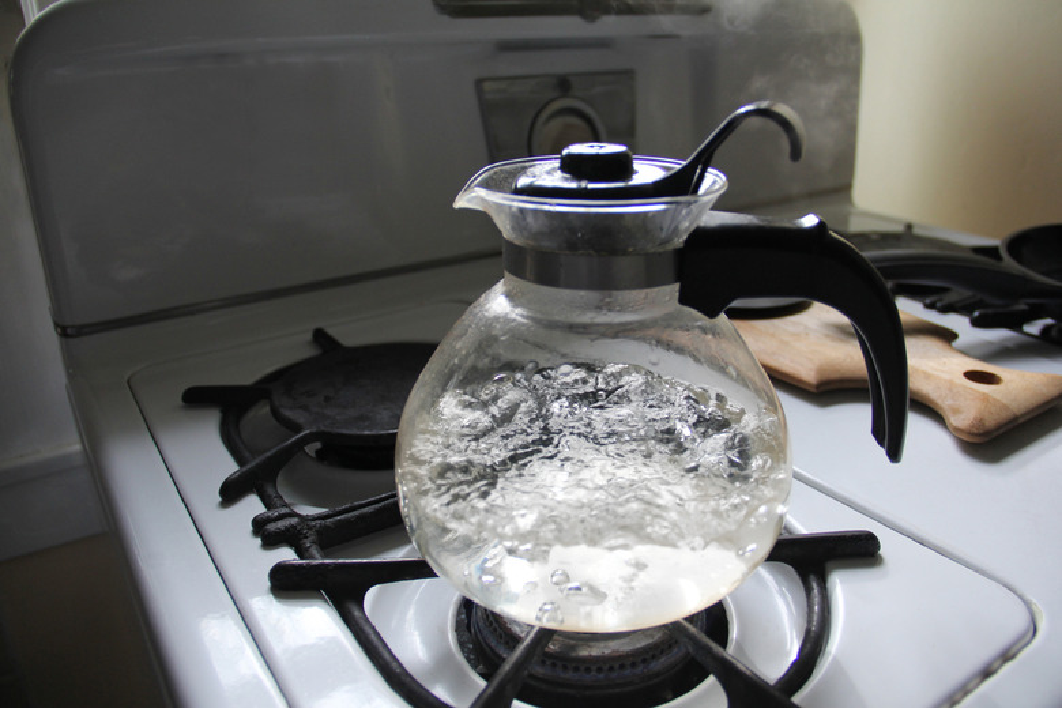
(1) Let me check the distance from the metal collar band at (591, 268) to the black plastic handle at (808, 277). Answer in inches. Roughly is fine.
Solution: 3
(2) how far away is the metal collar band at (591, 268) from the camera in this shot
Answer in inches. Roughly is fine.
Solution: 15
